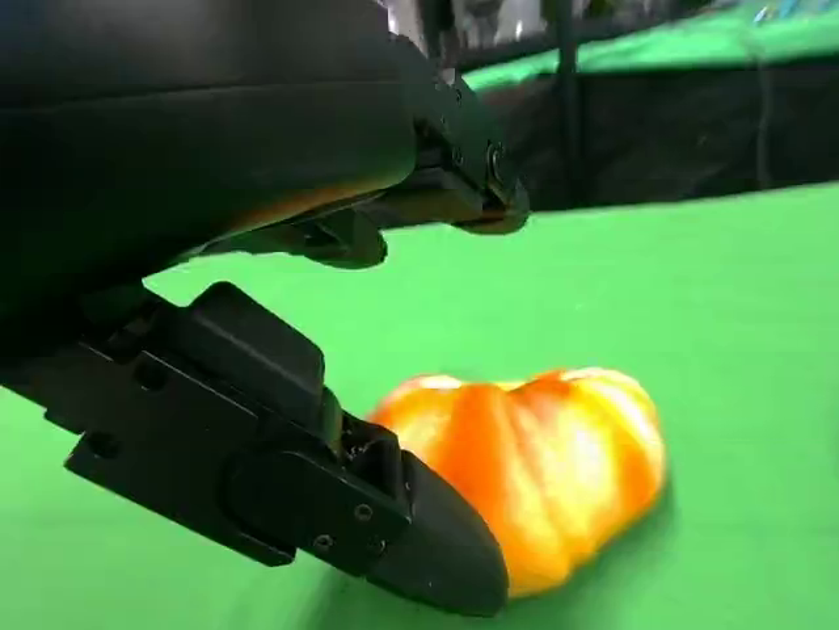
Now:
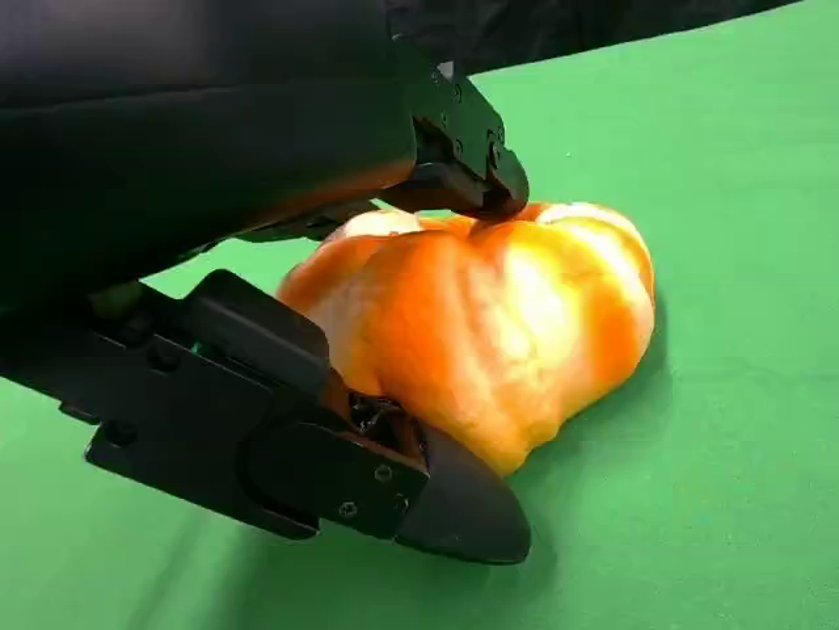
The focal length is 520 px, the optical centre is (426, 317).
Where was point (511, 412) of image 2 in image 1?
[566, 540]
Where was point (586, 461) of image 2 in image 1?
[619, 587]
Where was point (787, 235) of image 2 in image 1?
[769, 396]
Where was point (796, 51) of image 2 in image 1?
[760, 234]
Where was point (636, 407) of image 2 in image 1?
[658, 540]
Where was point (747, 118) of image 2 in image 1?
[727, 287]
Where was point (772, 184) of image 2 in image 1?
[753, 349]
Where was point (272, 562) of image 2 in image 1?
out of view
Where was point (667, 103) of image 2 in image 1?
[658, 264]
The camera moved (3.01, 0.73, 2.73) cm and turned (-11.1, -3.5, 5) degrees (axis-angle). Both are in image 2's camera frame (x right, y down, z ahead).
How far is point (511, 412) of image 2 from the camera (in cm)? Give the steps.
In image 1: (566, 540)
Lens distortion: small
With the camera's turn undone = (566, 540) rotated by (11.1, 3.5, -5) degrees = (605, 418)
Disparity in x = 605 - 511 = 94 px
Pixels from centre = 605 - 426 = 179 px
Depth = (focal length * move right - pixels from centre * move ahead) / disparity = (520 * 3.01 - 179 * 2.73) / 94 = (1565.2 - 488.67) / 94 = 1076.53 / 94 = 11.5 cm
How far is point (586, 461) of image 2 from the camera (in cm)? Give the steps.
In image 1: (619, 587)
Lens distortion: small
With the camera's turn undone = (619, 587) rotated by (11.1, 3.5, -5) degrees = (658, 457)
Disparity in x = 658 - 586 = 72 px
Pixels from centre = 658 - 426 = 232 px
Depth = (focal length * move right - pixels from centre * move ahead) / disparity = (520 * 3.01 - 232 * 2.73) / 72 = (1565.2 - 633.36) / 72 = 931.84 / 72 = 12.9 cm
